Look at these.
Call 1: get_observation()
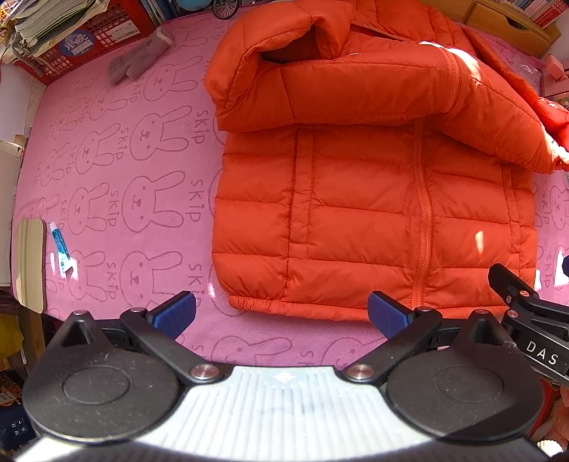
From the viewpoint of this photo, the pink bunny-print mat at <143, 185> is 0.326 meters away.
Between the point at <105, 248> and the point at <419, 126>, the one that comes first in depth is the point at <419, 126>.
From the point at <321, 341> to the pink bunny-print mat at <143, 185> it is 0.307 meters.
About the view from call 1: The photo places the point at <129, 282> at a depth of 0.314 meters.
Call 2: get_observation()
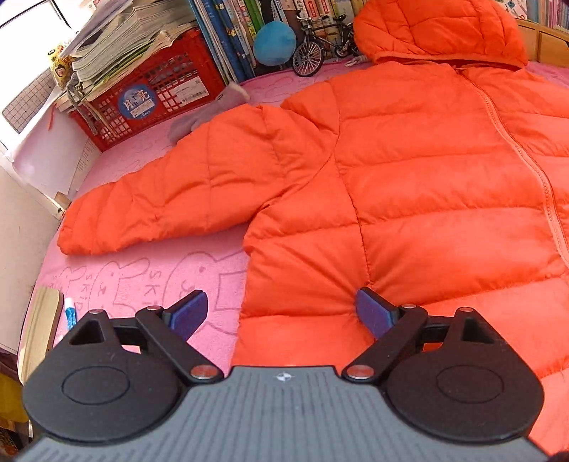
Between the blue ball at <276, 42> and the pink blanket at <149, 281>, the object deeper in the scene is the blue ball.
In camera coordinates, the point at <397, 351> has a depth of 0.067 meters.
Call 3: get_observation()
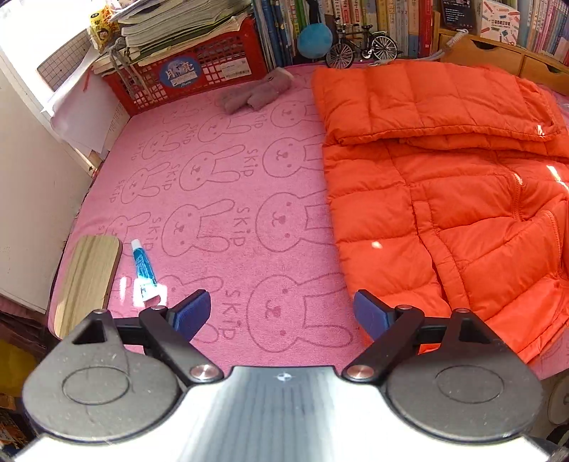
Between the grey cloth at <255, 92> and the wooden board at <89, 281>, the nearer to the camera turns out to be the wooden board.
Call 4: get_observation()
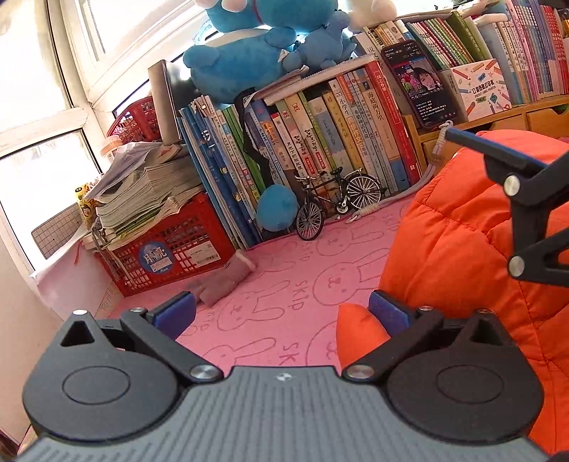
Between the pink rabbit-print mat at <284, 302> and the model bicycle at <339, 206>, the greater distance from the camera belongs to the model bicycle.
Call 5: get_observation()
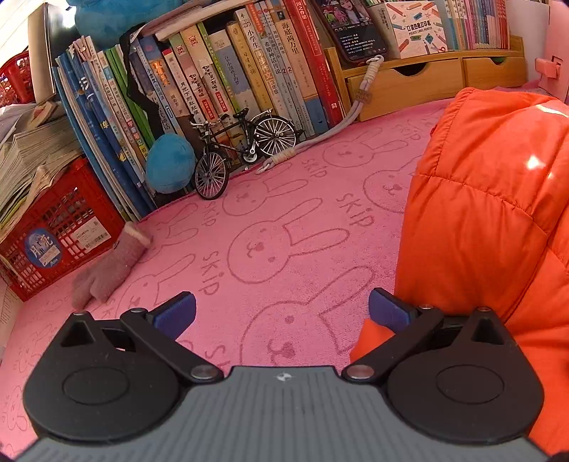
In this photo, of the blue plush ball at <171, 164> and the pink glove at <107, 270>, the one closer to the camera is the pink glove.
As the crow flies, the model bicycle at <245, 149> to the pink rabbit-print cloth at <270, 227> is 0.154 meters.
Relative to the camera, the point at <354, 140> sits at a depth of 0.327 meters.
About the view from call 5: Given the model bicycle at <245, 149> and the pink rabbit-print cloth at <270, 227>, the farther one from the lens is the model bicycle.
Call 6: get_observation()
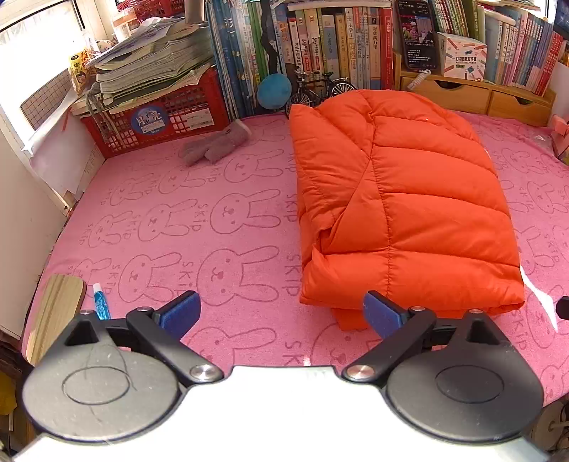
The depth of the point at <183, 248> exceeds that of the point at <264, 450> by 0.307 meters.
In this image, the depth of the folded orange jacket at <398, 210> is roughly 0.214 meters.
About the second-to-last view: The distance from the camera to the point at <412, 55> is 0.299 meters.
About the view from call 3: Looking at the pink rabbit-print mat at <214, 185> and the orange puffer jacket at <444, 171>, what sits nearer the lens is the orange puffer jacket.
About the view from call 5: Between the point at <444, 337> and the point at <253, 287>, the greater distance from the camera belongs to the point at <253, 287>.
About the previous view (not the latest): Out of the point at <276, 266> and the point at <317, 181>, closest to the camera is the point at <276, 266>.
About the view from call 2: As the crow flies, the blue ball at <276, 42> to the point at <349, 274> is 0.356 meters.
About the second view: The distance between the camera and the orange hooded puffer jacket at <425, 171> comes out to 0.160 meters.
